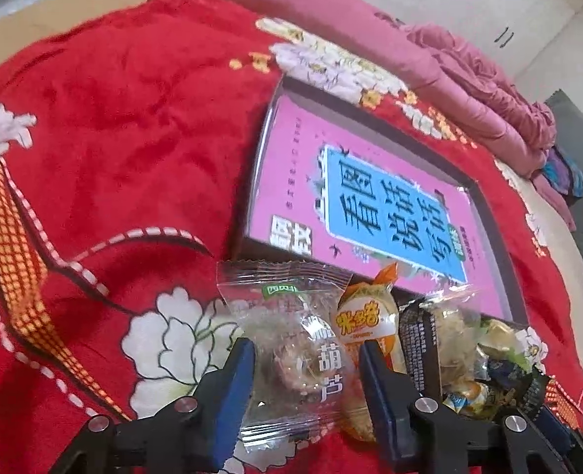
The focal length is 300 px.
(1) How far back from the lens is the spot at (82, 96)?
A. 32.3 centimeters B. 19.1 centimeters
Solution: B
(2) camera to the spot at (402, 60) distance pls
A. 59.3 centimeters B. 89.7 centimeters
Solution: A
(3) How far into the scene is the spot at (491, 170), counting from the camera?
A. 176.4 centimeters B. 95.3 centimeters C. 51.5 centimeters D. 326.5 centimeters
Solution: C
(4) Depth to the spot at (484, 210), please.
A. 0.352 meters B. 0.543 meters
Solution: A
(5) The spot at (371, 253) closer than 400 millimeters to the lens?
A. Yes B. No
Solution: A
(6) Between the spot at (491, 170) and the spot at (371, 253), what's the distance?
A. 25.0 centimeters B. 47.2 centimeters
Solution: B
